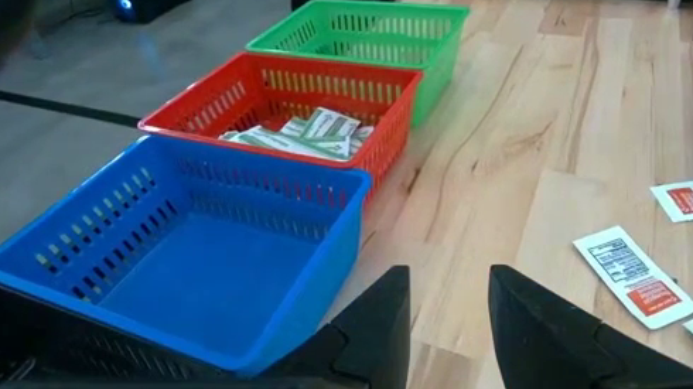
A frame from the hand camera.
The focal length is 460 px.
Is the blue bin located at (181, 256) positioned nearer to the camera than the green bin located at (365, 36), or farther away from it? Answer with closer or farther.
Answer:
closer
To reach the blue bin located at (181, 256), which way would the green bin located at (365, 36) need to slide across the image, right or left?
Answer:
left
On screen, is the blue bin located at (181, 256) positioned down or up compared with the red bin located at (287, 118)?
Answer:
down
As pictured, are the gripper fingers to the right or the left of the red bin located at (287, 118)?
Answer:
right
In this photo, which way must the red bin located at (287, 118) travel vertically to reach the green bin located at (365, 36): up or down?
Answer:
up
